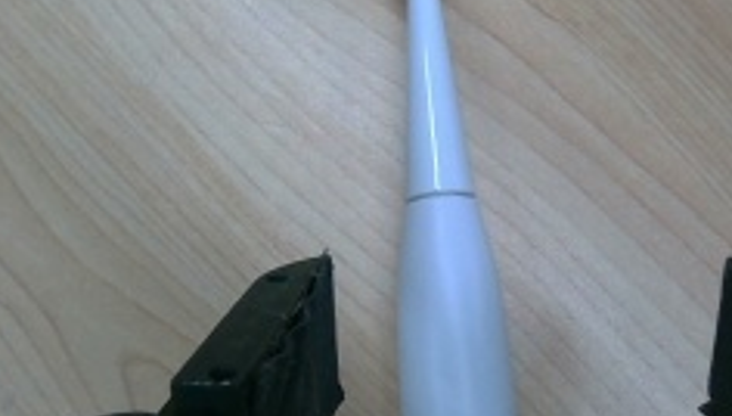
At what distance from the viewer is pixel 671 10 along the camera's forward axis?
169 mm

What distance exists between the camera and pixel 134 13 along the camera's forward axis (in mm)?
178

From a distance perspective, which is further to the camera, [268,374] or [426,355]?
[426,355]

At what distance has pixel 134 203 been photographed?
0.168 meters

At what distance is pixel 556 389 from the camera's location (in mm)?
152

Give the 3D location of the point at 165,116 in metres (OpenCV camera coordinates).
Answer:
(-0.047, -0.021, 0.172)

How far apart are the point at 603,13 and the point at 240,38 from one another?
91 mm

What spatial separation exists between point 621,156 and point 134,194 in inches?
4.63

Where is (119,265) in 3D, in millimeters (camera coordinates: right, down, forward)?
(-56, 14, 165)

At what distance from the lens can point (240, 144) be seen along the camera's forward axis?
0.169 m

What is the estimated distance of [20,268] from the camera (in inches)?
6.58

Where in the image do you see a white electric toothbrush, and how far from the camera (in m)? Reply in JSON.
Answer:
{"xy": [454, 339], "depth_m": 0.137}

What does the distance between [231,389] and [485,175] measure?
10.8 centimetres

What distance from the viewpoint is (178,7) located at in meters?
0.178

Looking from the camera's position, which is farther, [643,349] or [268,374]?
[643,349]

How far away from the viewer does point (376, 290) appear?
0.524 feet

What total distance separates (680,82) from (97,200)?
5.72 inches

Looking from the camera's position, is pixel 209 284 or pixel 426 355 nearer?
pixel 426 355
